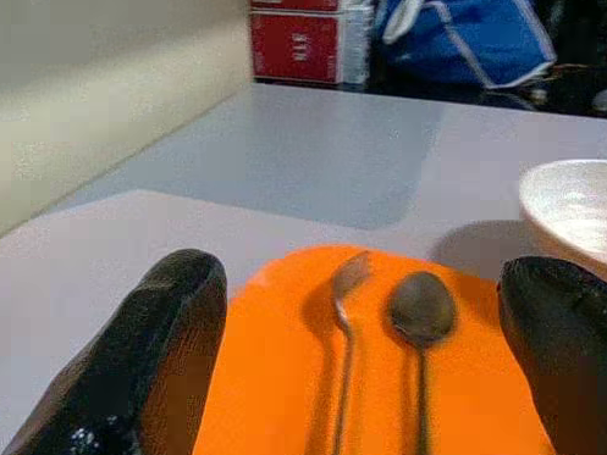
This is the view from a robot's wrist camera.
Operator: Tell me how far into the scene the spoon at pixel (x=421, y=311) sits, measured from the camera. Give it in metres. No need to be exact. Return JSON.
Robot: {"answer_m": 0.29}
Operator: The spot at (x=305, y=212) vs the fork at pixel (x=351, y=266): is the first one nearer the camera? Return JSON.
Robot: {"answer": false}
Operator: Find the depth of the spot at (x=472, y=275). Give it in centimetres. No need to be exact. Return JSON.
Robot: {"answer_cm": 34}
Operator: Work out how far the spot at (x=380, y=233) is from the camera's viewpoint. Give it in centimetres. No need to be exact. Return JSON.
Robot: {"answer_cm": 39}
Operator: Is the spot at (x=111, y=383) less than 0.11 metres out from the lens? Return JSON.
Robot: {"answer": true}
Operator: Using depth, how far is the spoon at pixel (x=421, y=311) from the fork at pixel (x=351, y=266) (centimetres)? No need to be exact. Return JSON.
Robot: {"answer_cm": 5}
